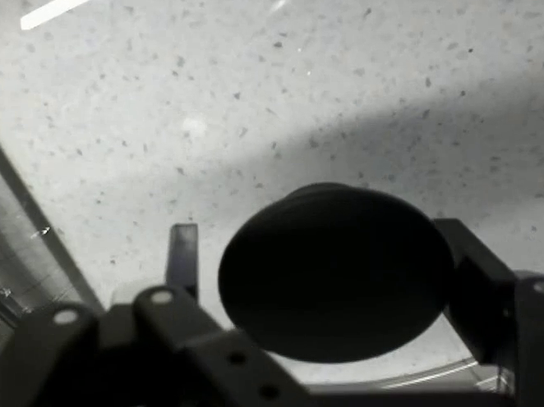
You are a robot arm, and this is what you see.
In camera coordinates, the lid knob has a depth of 0.151 metres.
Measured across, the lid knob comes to 0.058 metres.
